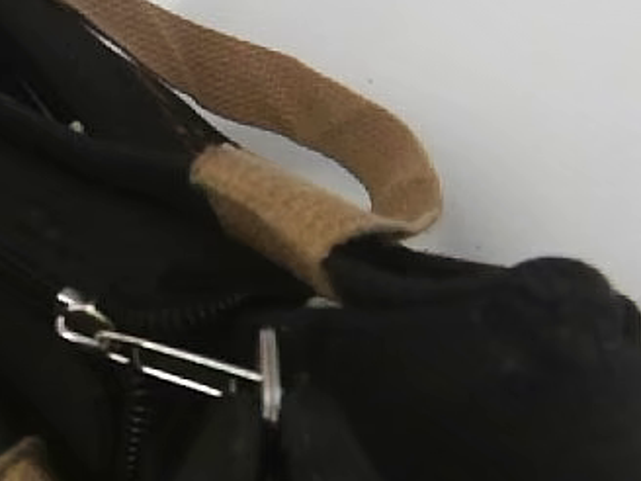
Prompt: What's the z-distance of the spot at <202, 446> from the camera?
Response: 10.2 cm

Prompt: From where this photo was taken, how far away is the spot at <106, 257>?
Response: 14.4 cm

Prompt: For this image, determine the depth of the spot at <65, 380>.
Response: 14.6 cm

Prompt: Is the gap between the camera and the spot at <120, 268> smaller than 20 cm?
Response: yes

